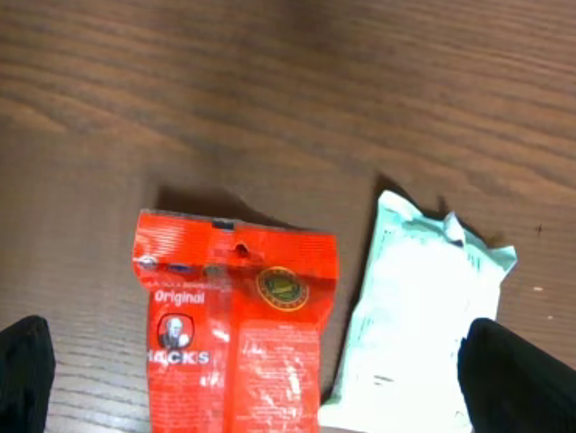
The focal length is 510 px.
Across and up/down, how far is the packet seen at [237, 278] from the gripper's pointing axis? Left 0.3 in and down 3.7 in
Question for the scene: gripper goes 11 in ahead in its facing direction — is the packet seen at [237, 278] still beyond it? No
